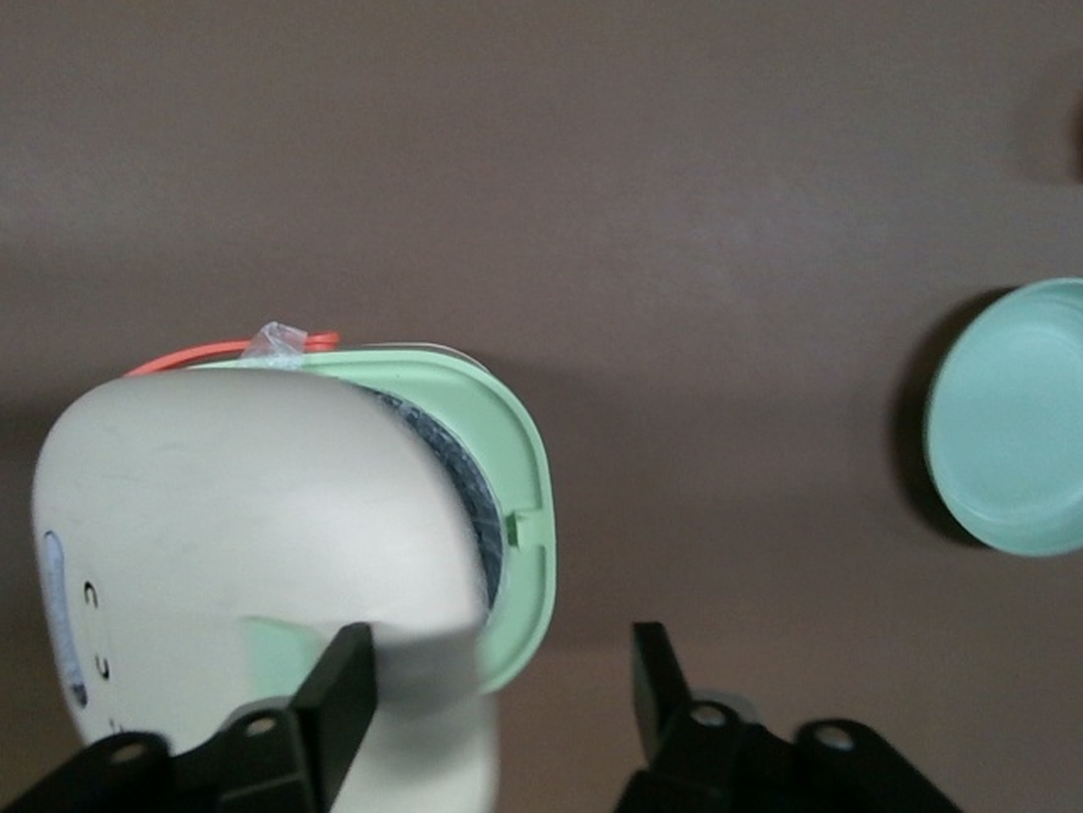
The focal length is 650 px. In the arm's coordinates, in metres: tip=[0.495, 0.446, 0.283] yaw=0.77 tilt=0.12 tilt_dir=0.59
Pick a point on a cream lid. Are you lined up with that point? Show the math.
Cream lid: pixel (219, 510)
Spot straight below the gripper: (494, 503)
Gap right in the picture ≈ -0.067 m
Gap up in the picture ≈ 0.030 m
Picture right, in the arm's axes = (cos(yaw), sin(yaw)) = (cos(0.77), sin(0.77)) = (0.718, 0.696)
Picture up, in the arm's axes = (-sin(yaw), cos(yaw)) = (-0.696, 0.718)
Move = gap right * picture right + gap up * picture up = -0.067 * (0.718, 0.696) + 0.030 * (-0.696, 0.718) = (-0.069, -0.025) m
Target = tip + move = (0.495, 0.446) + (-0.069, -0.025) = (0.426, 0.421) m
Length of the move = sqrt((-0.069)^2 + (-0.025)^2) = 0.073 m
Lined up (within 0.02 m)? 0.073 >= 0.02, so no
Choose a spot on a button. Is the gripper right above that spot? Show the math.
Button: pixel (280, 647)
Spot straight below the gripper: (494, 503)
Gap right in the picture ≈ -0.054 m
Gap up in the picture ≈ -0.002 m
Picture right, in the arm's axes = (cos(yaw), sin(yaw)) = (cos(0.77), sin(0.77)) = (0.718, 0.696)
Picture up, in the arm's axes = (-sin(yaw), cos(yaw)) = (-0.696, 0.718)
Move = gap right * picture right + gap up * picture up = -0.054 * (0.718, 0.696) + (-0.002) * (-0.696, 0.718) = (-0.037, -0.039) m
Target = tip + move = (0.495, 0.446) + (-0.037, -0.039) = (0.458, 0.407) m
Length of the move = sqrt((-0.037)^2 + (-0.039)^2) = 0.054 m
Lined up (within 0.02 m)? 0.054 >= 0.02, so no
